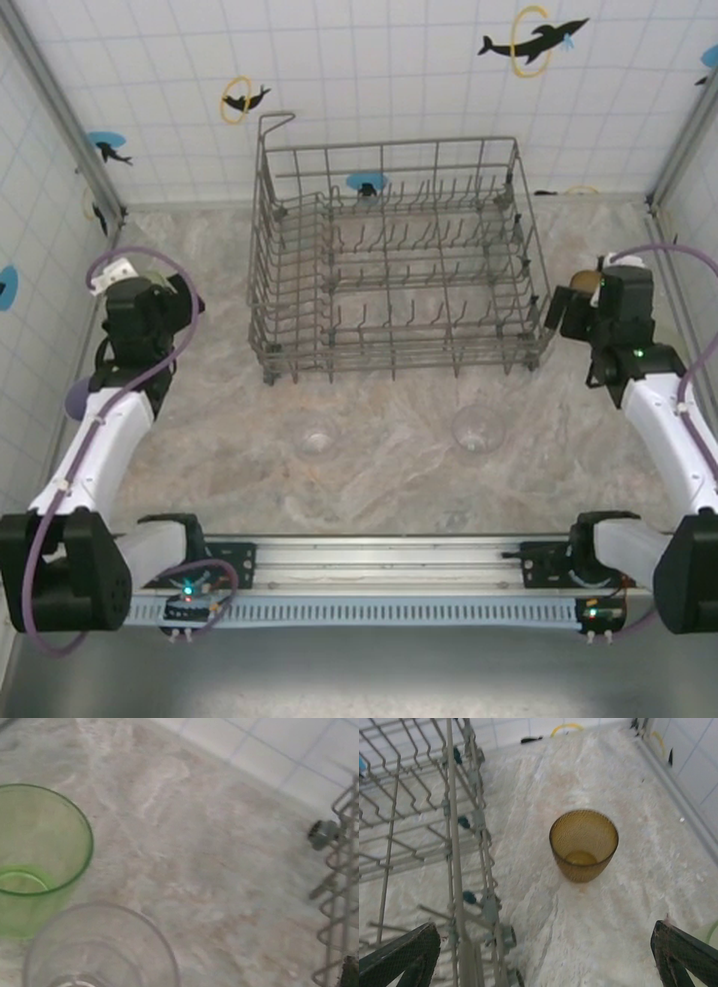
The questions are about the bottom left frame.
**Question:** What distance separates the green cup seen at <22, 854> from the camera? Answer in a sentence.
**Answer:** Its depth is about 0.313 m.

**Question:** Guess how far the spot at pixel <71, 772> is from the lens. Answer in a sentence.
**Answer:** That's 0.402 m.

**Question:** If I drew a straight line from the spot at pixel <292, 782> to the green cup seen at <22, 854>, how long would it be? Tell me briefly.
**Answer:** 0.356 m or so.

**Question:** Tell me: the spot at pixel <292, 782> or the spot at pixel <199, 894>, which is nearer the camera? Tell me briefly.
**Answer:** Going with the spot at pixel <199, 894>.

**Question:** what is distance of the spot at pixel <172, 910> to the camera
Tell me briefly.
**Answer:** 0.354 m from the camera.

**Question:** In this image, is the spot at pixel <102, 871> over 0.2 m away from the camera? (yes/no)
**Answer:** Yes

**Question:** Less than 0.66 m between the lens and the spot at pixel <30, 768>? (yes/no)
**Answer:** Yes

